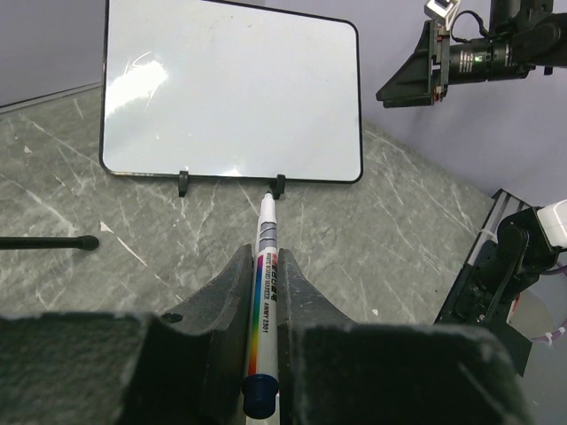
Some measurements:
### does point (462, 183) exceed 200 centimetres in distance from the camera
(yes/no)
No

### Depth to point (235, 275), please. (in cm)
Approximately 10.7 centimetres

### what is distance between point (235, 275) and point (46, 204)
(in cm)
Approximately 47.4 centimetres

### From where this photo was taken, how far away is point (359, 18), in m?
Approximately 0.749 metres

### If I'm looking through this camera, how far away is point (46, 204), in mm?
Approximately 467 millimetres

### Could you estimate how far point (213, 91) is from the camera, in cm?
Approximately 54.8 centimetres

